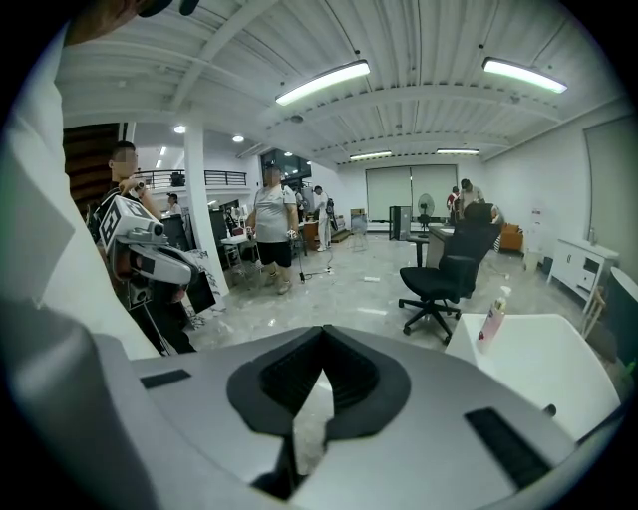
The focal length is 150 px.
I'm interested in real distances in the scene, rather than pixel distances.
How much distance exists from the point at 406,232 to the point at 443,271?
3.210 metres

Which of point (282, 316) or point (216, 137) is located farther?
point (216, 137)

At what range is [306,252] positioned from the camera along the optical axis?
11.986ft

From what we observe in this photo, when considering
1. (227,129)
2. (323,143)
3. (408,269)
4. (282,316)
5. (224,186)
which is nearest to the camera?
(408,269)

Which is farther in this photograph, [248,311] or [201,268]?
[248,311]

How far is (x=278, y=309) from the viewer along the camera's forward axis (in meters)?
1.683

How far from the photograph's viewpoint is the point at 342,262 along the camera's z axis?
293.2cm

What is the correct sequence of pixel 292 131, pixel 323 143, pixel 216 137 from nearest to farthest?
pixel 292 131 < pixel 323 143 < pixel 216 137

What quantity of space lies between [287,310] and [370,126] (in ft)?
12.906

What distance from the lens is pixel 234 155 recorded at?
6.673 meters

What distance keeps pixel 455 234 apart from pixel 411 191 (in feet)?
15.134

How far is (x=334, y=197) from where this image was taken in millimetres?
6009

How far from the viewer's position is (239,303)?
6.032ft

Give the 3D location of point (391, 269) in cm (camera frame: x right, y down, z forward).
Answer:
(116.4, 24.4, 238.1)

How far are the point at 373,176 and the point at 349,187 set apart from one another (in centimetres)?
102.2

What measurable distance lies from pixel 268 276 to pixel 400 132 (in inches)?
172.82

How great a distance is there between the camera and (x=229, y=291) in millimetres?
2169

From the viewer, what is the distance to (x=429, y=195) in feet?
13.048

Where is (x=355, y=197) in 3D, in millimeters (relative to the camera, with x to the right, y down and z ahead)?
(1340, -2273, 5687)

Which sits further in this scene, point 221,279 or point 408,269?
point 221,279

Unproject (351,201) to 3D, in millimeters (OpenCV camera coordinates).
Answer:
(1195, -2139, 5795)

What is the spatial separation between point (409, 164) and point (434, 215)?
204.7cm

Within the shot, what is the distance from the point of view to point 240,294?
81.39 inches
